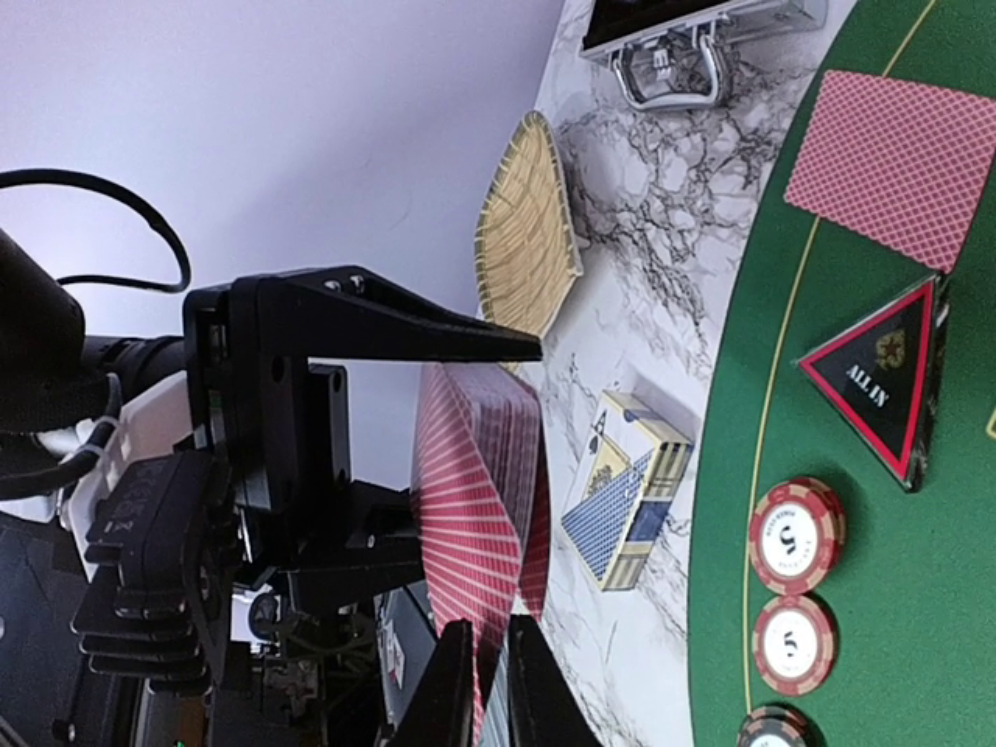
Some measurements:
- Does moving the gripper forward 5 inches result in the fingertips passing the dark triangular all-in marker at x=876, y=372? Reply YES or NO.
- YES
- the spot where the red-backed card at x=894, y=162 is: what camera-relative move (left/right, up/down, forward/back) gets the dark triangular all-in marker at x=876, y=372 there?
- Right by 0.8 inches; up by 3.0 inches; forward by 0.1 inches
